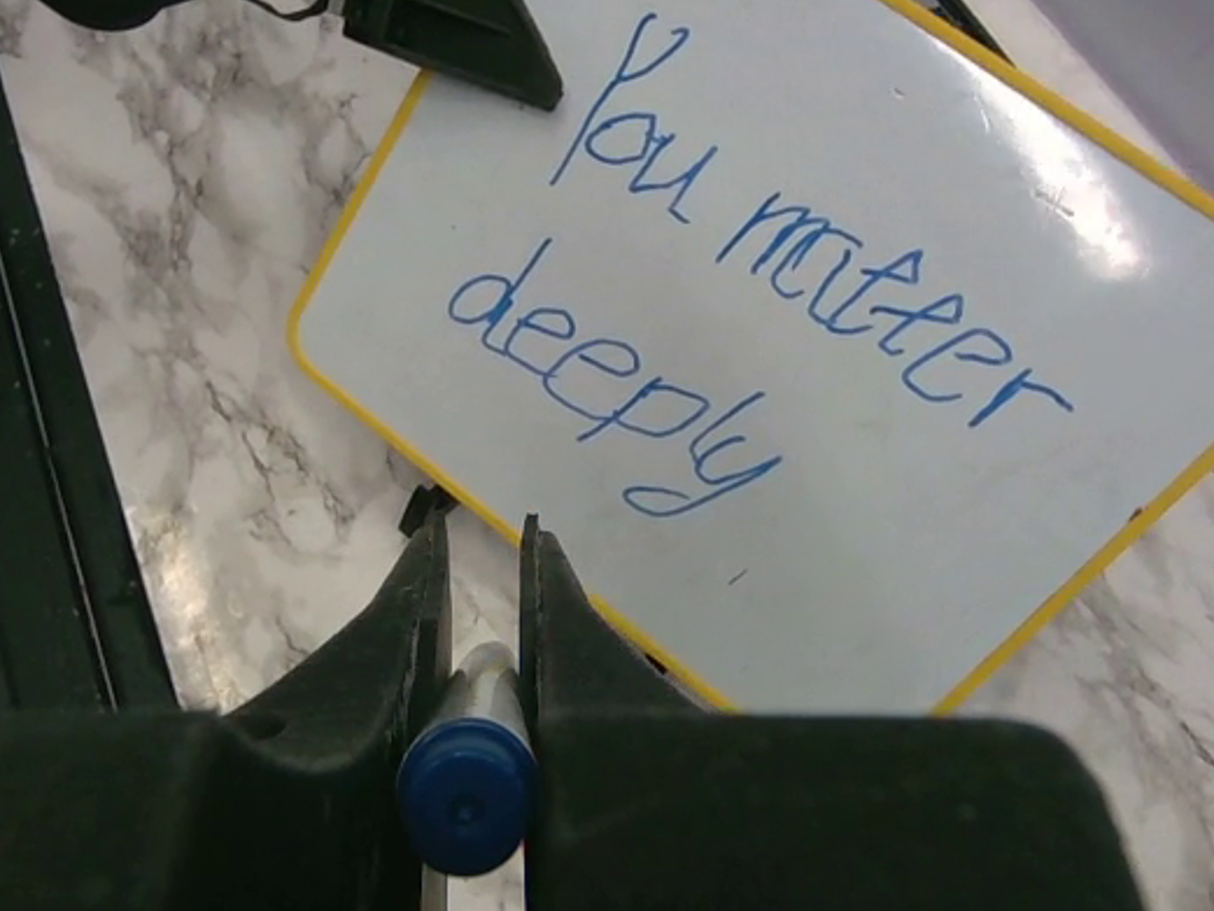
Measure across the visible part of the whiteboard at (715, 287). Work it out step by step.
Actual span ≈ 34.6 cm
Endpoints: (415, 91), (1117, 551)
Apparent span = √((1117 − 415)² + (551 − 91)²) = 839 px
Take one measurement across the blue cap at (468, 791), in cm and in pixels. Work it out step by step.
Actual span ≈ 1.2 cm
Endpoints: (468, 718), (468, 874)
Apparent span = 874 − 718 = 156 px
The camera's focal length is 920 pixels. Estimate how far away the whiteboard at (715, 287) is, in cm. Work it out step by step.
Distance from the camera = focal length × actual span ÷ apparent span = 920 × 34.6 ÷ 839 = 37.9 cm
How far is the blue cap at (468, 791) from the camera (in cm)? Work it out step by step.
Distance from the camera = focal length × actual span ÷ apparent span = 920 × 1.2 ÷ 156 = 7.1 cm
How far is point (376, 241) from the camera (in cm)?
42.7
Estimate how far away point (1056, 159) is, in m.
0.332
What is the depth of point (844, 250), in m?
0.363
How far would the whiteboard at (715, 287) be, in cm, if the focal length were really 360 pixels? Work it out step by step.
Distance from the camera = focal length × actual span ÷ apparent span = 360 × 34.6 ÷ 839 = 14.8 cm
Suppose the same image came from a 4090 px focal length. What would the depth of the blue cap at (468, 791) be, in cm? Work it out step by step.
Distance from the camera = focal length × actual span ÷ apparent span = 4090 × 1.2 ÷ 156 = 31.5 cm
